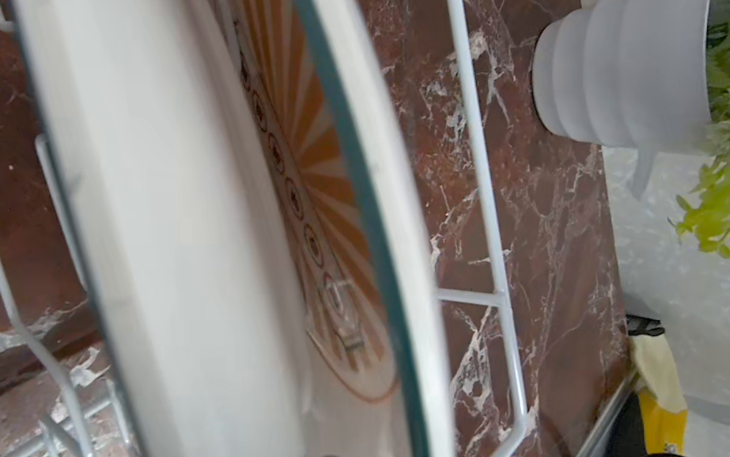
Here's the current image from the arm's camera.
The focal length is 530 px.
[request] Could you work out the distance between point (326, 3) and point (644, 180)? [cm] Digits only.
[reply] 65.7
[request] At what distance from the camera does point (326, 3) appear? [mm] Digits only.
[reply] 56
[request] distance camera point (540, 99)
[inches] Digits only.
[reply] 18.4
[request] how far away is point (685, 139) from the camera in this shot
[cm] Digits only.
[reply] 41.0
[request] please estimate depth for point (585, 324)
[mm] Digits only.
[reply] 573
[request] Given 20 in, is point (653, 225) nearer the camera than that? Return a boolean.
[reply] False
